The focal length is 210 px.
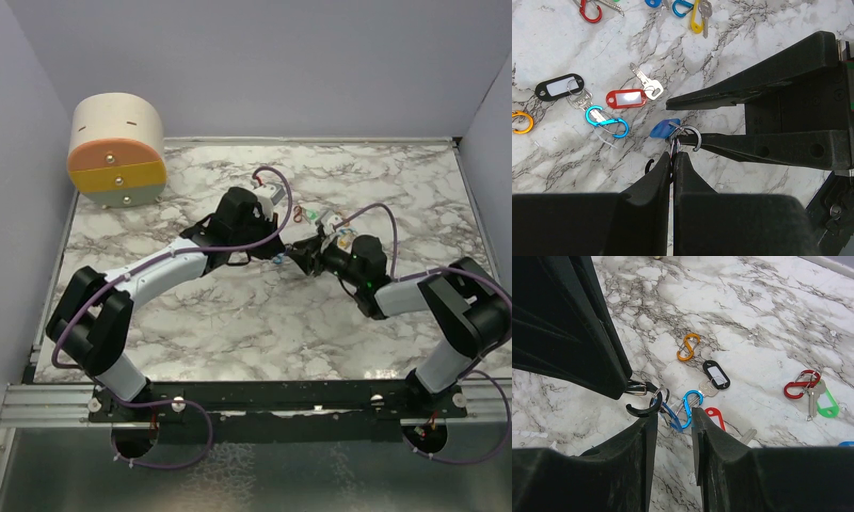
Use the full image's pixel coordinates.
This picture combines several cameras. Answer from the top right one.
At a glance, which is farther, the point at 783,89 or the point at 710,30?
the point at 710,30

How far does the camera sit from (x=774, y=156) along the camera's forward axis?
0.13 metres

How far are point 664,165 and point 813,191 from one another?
1.220 ft

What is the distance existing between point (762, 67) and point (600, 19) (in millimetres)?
205

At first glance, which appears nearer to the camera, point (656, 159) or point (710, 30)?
point (656, 159)

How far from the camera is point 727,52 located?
31.6 centimetres

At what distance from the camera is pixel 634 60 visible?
0.857ft

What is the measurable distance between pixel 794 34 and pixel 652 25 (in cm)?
26.3

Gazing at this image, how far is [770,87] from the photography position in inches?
5.59

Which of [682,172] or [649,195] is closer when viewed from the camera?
[649,195]

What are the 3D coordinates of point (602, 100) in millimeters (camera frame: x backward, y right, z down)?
(-245, -97, -36)

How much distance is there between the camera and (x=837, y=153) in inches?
4.20

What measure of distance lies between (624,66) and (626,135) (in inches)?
3.35

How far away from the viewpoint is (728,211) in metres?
0.03

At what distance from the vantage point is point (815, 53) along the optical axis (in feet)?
0.38

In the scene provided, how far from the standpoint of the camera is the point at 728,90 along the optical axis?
15.2 cm

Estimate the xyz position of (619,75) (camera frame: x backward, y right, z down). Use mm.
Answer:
(-253, -80, -67)
